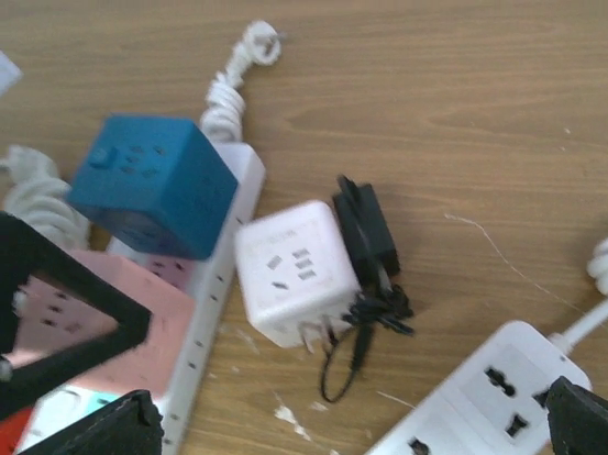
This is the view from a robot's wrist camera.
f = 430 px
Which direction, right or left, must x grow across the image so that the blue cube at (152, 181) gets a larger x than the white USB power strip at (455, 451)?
Left
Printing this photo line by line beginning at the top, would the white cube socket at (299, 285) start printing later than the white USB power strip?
No
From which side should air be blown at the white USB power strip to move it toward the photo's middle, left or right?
Right
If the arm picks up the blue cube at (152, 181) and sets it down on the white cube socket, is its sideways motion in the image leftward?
No
